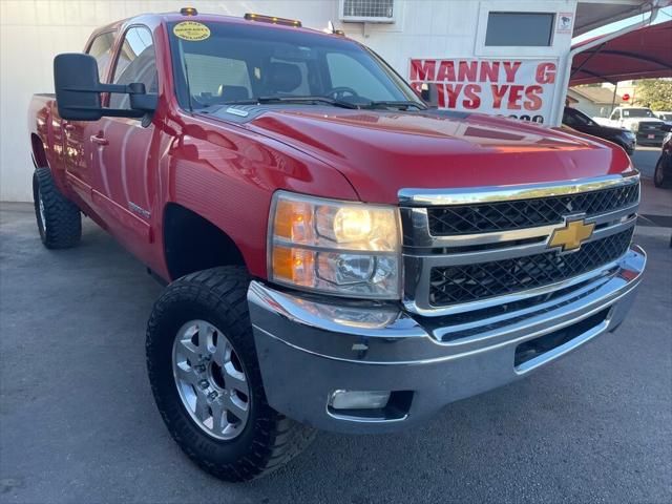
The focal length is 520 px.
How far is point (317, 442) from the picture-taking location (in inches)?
97.0

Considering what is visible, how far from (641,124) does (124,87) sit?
27.8 metres

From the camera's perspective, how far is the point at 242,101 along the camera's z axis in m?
2.65

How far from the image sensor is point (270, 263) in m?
1.73

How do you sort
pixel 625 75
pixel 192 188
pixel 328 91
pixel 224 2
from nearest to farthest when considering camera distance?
pixel 192 188 < pixel 328 91 < pixel 224 2 < pixel 625 75

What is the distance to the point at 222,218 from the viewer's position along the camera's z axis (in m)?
1.98

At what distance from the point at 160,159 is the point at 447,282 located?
59.1 inches

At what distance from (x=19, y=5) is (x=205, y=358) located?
24.4 ft

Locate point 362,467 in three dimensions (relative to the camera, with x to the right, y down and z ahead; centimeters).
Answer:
(12, 96, 231)

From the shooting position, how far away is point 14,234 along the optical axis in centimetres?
588

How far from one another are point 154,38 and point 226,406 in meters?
1.98

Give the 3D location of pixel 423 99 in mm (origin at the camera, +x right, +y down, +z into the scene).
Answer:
(604, -1052, 3590)

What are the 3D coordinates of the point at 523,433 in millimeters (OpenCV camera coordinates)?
(928, 897, 2582)

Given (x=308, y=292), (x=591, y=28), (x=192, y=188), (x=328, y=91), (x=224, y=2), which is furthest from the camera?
(x=591, y=28)

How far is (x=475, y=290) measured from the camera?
180 centimetres

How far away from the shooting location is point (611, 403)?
2.86 meters

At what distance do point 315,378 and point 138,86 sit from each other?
5.84 feet

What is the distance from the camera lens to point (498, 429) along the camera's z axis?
2.61m

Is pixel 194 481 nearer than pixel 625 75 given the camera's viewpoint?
Yes

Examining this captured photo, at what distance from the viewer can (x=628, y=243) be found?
256cm

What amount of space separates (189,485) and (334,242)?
1282mm

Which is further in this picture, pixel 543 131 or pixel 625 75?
pixel 625 75

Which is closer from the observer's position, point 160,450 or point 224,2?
point 160,450
